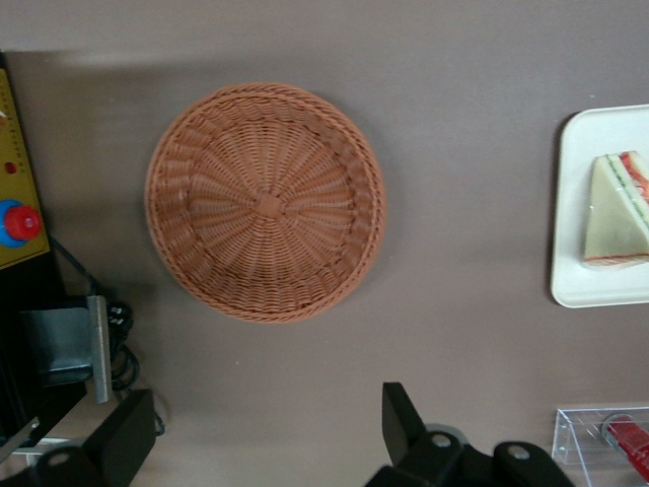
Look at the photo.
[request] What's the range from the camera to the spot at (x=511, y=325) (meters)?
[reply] 0.573 meters.
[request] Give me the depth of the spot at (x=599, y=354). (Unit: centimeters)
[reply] Approximately 58.2 centimeters.
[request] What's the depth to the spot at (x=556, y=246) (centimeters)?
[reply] Depth: 53.8 centimeters.
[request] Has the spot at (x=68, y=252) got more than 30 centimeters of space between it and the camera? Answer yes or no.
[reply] Yes
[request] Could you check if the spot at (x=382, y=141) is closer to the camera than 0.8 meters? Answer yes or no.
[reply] Yes
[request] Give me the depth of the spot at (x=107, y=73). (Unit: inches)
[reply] That's 19.4 inches.
